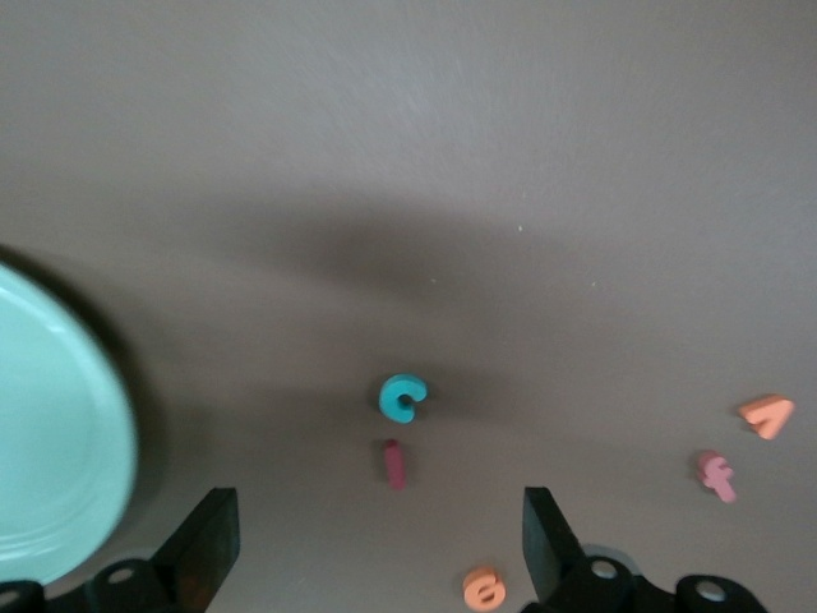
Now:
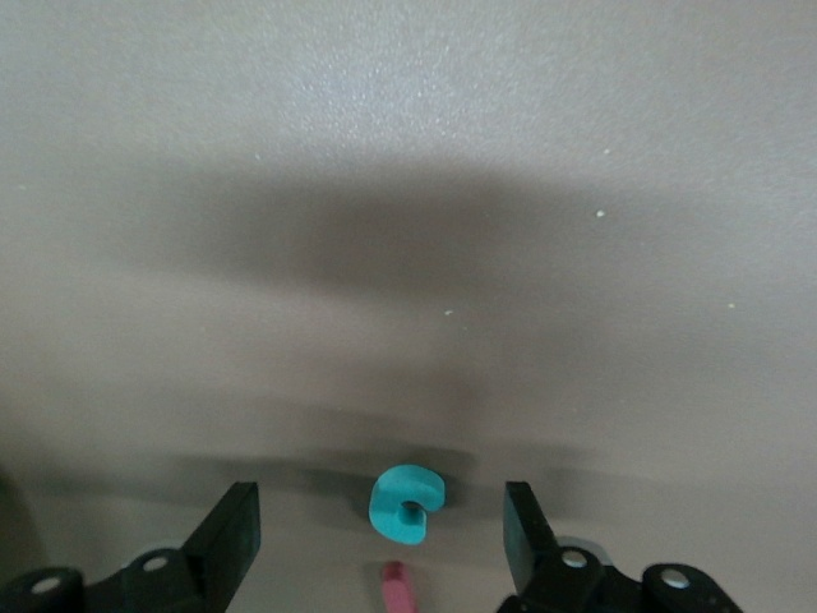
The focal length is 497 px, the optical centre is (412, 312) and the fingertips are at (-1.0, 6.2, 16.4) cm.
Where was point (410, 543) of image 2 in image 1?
[404, 421]
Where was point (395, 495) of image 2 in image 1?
[395, 390]
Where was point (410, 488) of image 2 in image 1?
[404, 386]
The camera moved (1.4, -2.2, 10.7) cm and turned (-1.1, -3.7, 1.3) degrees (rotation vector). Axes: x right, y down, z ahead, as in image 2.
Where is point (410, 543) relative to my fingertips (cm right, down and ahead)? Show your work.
Match in image 1: (404, 421)
Lens distortion: small
Without the rotation = (404, 421) rotated by (1.1, 3.7, -1.3) degrees = (438, 411)
Parallax in y = 411 - 543 = -132 px
Pixels from centre = 411 - 312 = 99 px
Depth = (focal length * move down - pixels from centre * move ahead) / parallax = (497 * (-2.2) - 99 * 10.7) / (-132) = (-1093.4 - 1059.3) / (-132) = -2152.7 / (-132) = 16.3 cm
Right of the camera = (x - centre x) * depth / focal length = (410 - 412) * 16.3 / 497 = -0.1 cm
Down from the camera = (y - centre y) * depth / focal length = (543 - 312) * 16.3 / 497 = 7.6 cm
Offset = (right, down, depth) - fingertips = (-0.1, 7.6, 16.3) - (-1.0, 6.2, 16.4) = (0.9, 1.4, -0.1) cm
Would closing now pinch that exact spot? maybe
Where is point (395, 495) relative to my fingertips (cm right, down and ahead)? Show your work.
Match in image 1: (395, 390)
Lens distortion: small
Without the rotation = (395, 390) rotated by (1.1, 3.7, -1.3) degrees = (429, 380)
Parallax in y = 380 - 495 = -115 px
Pixels from centre = 380 - 312 = 68 px
Depth = (focal length * move down - pixels from centre * move ahead) / parallax = (497 * (-2.2) - 68 * 10.7) / (-115) = (-1093.4 - 727.6) / (-115) = -1821 / (-115) = 15.8 cm
Right of the camera = (x - centre x) * depth / focal length = (395 - 412) * 15.8 / 497 = -0.5 cm
Down from the camera = (y - centre y) * depth / focal length = (495 - 312) * 15.8 / 497 = 5.8 cm
Offset = (right, down, depth) - fingertips = (-0.5, 5.8, 15.8) - (-1.0, 6.2, 16.4) = (0.5, -0.4, -0.6) cm
Would closing now pinch that exact spot? yes
